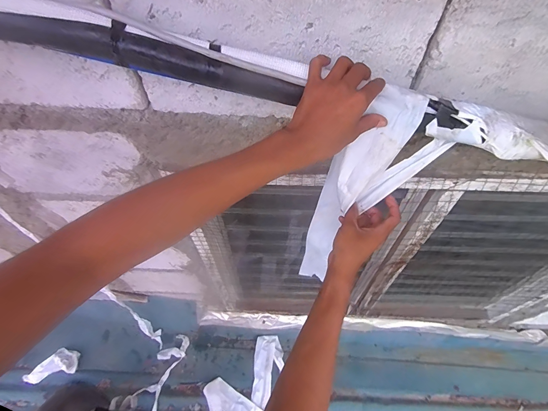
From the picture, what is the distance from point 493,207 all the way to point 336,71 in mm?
720

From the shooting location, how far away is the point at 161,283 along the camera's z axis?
43.78 inches

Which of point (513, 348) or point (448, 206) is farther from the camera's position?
point (513, 348)

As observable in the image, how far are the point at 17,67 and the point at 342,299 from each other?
0.579 metres

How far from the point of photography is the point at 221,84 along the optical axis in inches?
15.08

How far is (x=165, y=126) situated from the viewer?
0.525 m

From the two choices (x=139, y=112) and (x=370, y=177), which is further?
(x=139, y=112)

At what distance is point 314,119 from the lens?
0.350 m

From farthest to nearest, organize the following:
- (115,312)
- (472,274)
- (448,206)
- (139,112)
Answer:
1. (115,312)
2. (472,274)
3. (448,206)
4. (139,112)

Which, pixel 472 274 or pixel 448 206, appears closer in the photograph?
pixel 448 206

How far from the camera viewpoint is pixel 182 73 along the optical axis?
37.3 centimetres

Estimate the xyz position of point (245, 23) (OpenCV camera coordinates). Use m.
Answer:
(-0.035, -0.225, 0.377)

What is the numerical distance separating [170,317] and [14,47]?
1.140 m

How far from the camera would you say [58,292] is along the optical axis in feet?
0.791

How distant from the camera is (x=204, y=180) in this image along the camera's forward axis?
310 millimetres

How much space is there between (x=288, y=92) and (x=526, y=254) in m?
1.029

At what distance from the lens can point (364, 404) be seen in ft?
4.257

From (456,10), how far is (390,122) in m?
0.140

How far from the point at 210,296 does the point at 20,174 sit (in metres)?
0.762

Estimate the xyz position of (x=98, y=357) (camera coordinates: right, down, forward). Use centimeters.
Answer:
(-68.7, 59.4, 119.3)

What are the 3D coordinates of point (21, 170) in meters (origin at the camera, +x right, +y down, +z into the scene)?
(-0.514, -0.071, 0.620)

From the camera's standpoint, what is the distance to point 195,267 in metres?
1.008

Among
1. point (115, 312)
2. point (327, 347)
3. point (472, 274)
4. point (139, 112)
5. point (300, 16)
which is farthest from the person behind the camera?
point (115, 312)
